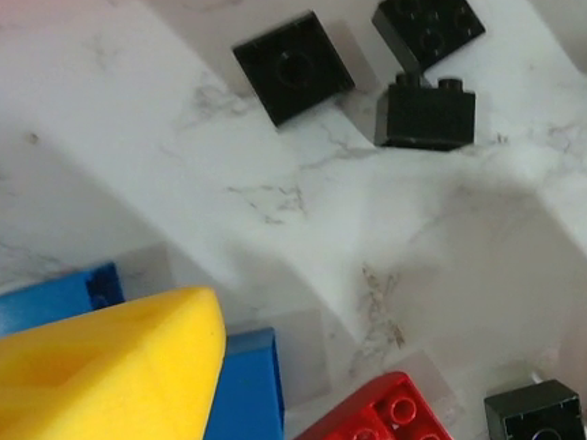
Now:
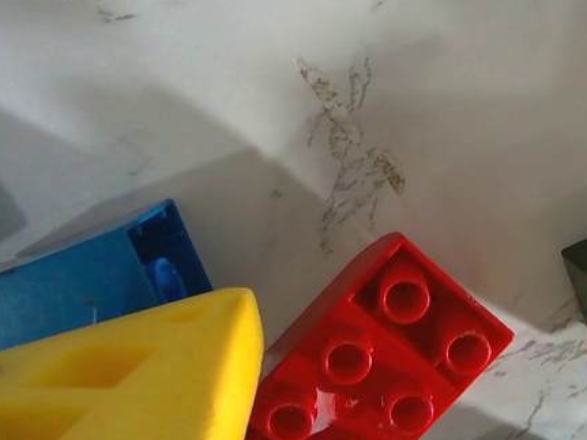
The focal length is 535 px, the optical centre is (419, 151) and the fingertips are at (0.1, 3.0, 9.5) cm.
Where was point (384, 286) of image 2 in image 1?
[391, 401]
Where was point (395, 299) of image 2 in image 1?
[397, 409]
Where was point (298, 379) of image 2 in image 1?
out of view
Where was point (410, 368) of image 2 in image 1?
out of view
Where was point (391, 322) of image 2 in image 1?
[393, 422]
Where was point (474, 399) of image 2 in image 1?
out of view
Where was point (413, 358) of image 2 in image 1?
out of view
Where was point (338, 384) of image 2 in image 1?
out of view
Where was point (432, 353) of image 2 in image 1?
out of view
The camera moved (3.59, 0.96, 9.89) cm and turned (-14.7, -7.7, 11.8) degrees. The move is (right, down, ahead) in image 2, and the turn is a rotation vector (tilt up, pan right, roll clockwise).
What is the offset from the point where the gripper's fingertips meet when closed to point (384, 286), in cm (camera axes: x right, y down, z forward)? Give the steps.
In image 1: (391, 401)
Lens distortion: small
Without the rotation = (391, 401) rotated by (14.7, 7.7, -11.8) degrees = (497, 244)
Shift in x = 497 - 384 = 113 px
Pixels from centre = 497 - 419 = 78 px
Depth = (focal length · move right - pixels from centre · move ahead) / shift = (535 · 3.59 - 78 · 9.89) / 113 = (1920.65 - 771.42) / 113 = 1149.23 / 113 = 10.2 cm
Right of the camera = (x - centre x) · depth / focal length = (384 - 419) · 10.2 / 535 = -0.7 cm
Down from the camera = (y - centre y) · depth / focal length = (286 - 151) · 10.2 / 535 = 2.6 cm
From the fingertips = (right, down, depth) - fingertips = (-0.7, 2.6, 10.2) - (0.1, 3.0, 9.5) = (-0.8, -0.4, 0.7) cm
Between the fingers? maybe
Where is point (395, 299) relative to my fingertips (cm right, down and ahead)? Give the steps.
In image 1: (397, 409)
Lens distortion: small
Without the rotation = (397, 409) rotated by (14.7, 7.7, -11.8) degrees = (504, 250)
Shift in x = 504 - 395 = 109 px
Pixels from centre = 504 - 419 = 85 px
Depth = (focal length · move right - pixels from centre · move ahead) / shift = (535 · 3.59 - 85 · 9.89) / 109 = (1920.65 - 840.65) / 109 = 1080 / 109 = 9.9 cm
Right of the camera = (x - centre x) · depth / focal length = (395 - 419) · 9.9 / 535 = -0.4 cm
Down from the camera = (y - centre y) · depth / focal length = (299 - 151) · 9.9 / 535 = 2.7 cm
From the fingertips = (right, down, depth) - fingertips = (-0.4, 2.7, 9.9) - (0.1, 3.0, 9.5) = (-0.5, -0.3, 0.4) cm
Between the fingers? yes
